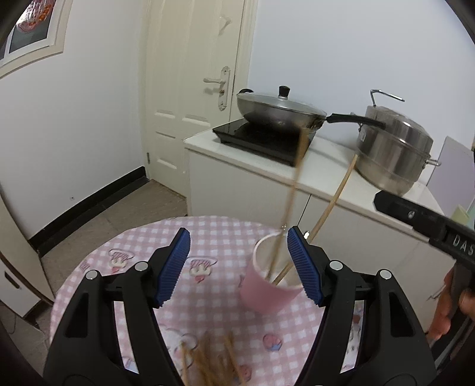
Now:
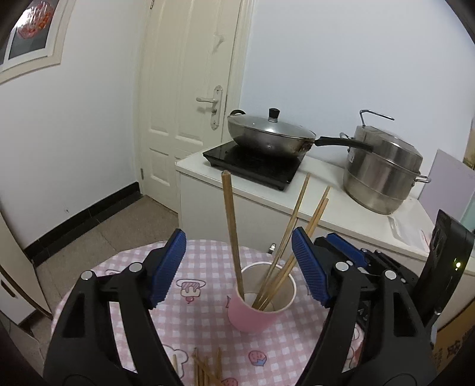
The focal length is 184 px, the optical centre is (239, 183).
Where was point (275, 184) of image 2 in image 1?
[287, 160]
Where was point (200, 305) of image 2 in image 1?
[211, 285]
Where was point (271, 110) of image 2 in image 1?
[281, 87]
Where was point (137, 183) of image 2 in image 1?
[143, 168]
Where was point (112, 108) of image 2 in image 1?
[117, 93]
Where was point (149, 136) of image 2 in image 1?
[155, 120]
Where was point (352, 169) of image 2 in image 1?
[363, 148]
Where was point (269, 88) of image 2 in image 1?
[277, 69]
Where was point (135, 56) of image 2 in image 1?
[139, 41]
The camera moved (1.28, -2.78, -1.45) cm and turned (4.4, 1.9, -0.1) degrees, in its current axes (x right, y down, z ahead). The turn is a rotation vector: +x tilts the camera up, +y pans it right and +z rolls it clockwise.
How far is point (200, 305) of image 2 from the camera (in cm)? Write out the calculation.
Match in image 1: (211, 285)
Lens distortion: too large to triangulate
Depth ≈ 25.5 cm
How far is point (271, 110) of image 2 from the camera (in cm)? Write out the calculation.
Match in image 1: (281, 87)
Lens distortion: too large to triangulate
Depth ≈ 59.7 cm
